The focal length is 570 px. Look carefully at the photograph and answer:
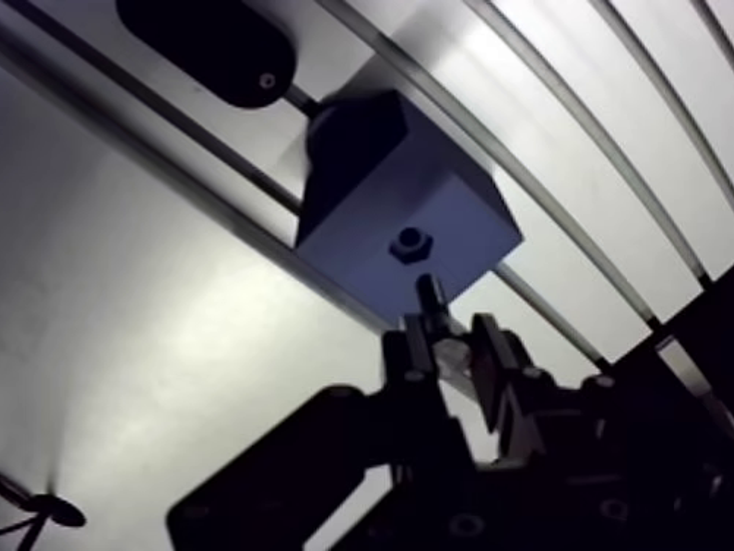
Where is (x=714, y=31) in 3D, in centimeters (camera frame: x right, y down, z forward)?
(20.7, -14.5, 26.4)

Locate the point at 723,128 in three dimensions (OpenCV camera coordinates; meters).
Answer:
(0.222, -0.092, 0.290)

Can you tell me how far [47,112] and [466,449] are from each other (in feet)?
0.922

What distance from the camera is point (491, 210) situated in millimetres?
244

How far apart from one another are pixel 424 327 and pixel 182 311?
0.723 ft

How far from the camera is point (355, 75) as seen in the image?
0.277 meters

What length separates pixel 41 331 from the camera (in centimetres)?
34.9

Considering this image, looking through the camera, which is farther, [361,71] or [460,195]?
[361,71]

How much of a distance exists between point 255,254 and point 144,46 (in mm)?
134

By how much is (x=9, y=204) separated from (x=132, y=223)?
85 mm

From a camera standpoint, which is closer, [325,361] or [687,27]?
[687,27]

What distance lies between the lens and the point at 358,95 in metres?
0.283

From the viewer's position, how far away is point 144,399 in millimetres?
386

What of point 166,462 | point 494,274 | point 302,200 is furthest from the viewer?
point 166,462

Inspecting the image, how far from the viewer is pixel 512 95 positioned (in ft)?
0.929

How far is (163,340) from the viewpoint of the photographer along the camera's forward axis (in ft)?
1.163

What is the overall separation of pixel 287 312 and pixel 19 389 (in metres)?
0.240

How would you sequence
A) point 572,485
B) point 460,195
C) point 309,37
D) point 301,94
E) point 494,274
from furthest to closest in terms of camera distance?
1. point 494,274
2. point 301,94
3. point 309,37
4. point 460,195
5. point 572,485

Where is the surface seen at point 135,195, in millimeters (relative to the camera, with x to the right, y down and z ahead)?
(-130, -45, 296)

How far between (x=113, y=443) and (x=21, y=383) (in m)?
0.092

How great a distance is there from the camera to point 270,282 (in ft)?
1.089

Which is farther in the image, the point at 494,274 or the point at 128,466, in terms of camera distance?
the point at 128,466

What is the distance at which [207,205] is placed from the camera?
12.08 inches
